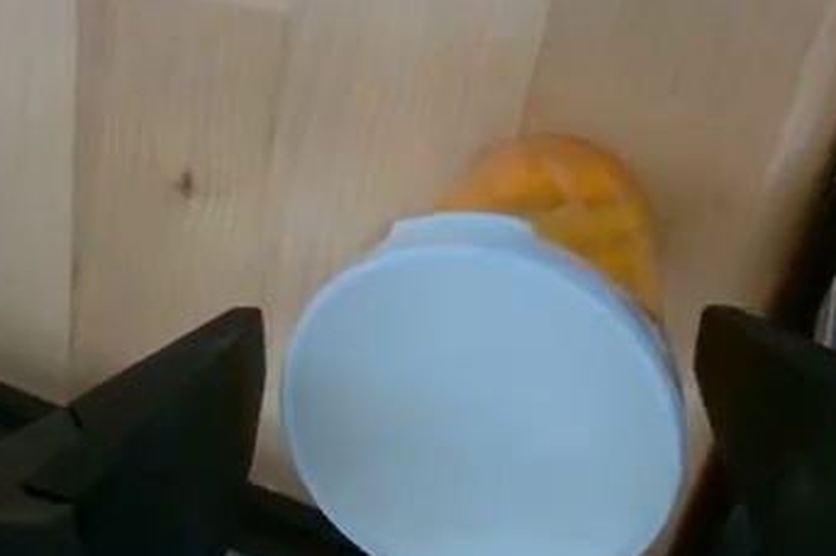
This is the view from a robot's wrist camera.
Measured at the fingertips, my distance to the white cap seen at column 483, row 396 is 0.027 m.
